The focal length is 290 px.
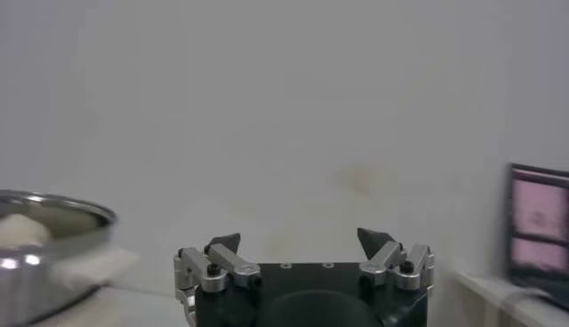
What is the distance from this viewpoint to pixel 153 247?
2.102 feet

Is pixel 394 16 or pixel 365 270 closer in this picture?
pixel 365 270

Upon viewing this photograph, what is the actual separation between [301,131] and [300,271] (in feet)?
1.689

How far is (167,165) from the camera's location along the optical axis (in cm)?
65.3

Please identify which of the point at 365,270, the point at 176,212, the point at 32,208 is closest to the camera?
the point at 365,270

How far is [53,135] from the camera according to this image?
0.649 meters

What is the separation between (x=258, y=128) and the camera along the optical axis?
654mm

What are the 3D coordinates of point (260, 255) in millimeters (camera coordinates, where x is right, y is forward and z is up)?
(-57, 648, -191)

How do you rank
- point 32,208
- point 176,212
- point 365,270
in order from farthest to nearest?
point 176,212 > point 32,208 > point 365,270

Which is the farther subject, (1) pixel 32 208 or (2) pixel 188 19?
(2) pixel 188 19

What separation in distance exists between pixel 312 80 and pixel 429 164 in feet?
1.078

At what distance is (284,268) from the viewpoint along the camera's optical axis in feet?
0.541

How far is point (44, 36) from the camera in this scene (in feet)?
2.145

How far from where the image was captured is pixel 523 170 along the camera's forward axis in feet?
2.186

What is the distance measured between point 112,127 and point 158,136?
107 mm

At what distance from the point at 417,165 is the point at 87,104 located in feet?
2.488

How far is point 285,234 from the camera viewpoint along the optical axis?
2.134 ft

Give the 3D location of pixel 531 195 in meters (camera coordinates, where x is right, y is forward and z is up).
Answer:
(0.554, 0.656, -0.059)

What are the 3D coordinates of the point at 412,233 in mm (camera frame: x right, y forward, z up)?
(285, 660, -145)

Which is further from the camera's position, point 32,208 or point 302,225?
point 302,225

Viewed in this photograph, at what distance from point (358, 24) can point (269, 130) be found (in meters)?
0.317

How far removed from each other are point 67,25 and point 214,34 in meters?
0.334

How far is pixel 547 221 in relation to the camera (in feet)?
2.115
